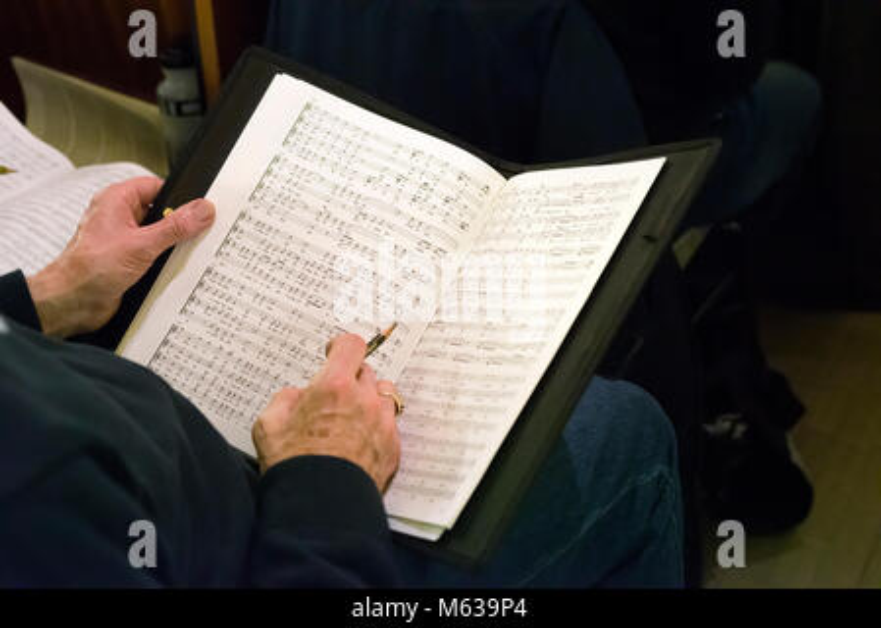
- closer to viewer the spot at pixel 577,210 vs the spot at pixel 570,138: The spot at pixel 577,210
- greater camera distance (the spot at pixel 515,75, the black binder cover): The spot at pixel 515,75
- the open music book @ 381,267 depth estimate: 1.4 m
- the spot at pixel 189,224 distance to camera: 1.5 m
